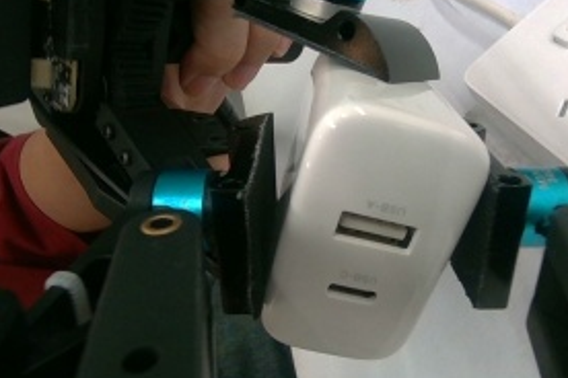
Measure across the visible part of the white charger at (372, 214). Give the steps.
Physical size ≈ 3.3 cm
Edge pixels: (288, 197), (460, 233)
Size in the image = √((460 - 288)² + (233 - 197)²) = 176 px
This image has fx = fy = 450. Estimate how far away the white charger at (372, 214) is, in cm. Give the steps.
Distance from the camera = focal length × physical size / size in the image = 450 × 3.3 / 176 = 8.4 cm
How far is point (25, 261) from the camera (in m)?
0.348
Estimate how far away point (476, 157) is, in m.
0.078
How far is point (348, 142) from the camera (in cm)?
7.7
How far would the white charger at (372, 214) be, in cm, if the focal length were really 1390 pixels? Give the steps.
Distance from the camera = focal length × physical size / size in the image = 1390 × 3.3 / 176 = 26.1 cm
